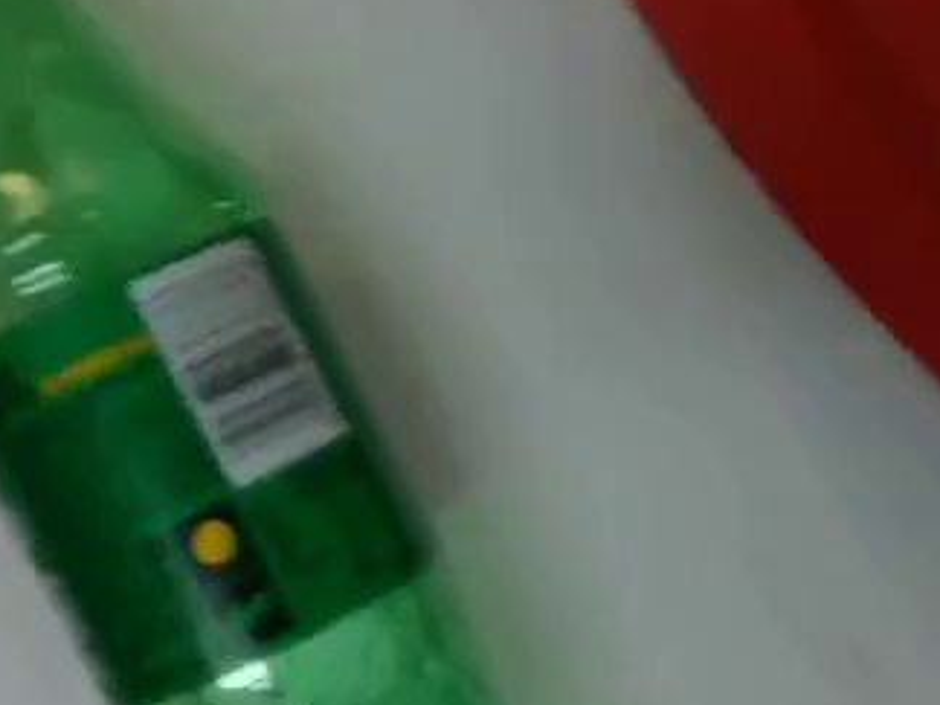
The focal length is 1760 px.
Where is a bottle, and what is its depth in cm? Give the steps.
Location: (195, 506)
Edge pixels: (30, 556), (349, 378)
Span in pixels = √((349 − 30)² + (556 − 378)²) = 365 px
Actual span ≈ 5.8 cm
Depth = focal length × actual span ÷ span in pixels = 1760 × 5.8 ÷ 365 = 28.0 cm
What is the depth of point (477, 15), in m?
0.316
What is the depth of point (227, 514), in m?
0.269
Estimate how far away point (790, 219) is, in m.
0.306
